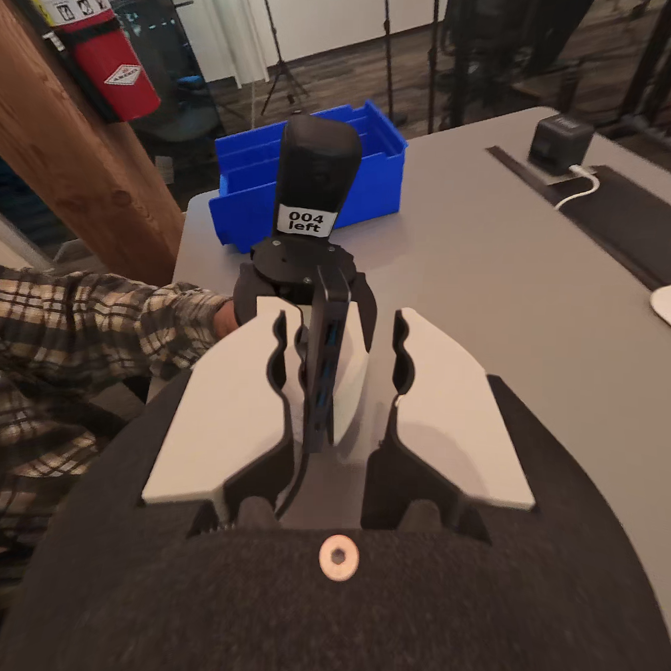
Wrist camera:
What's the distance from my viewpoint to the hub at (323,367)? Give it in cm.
about 14 centimeters
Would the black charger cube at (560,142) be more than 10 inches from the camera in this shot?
yes
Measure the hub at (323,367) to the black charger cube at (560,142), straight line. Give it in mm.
about 560 millimeters
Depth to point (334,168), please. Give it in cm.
about 18 centimeters
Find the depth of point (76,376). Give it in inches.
about 15 inches
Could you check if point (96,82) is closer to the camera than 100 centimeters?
yes
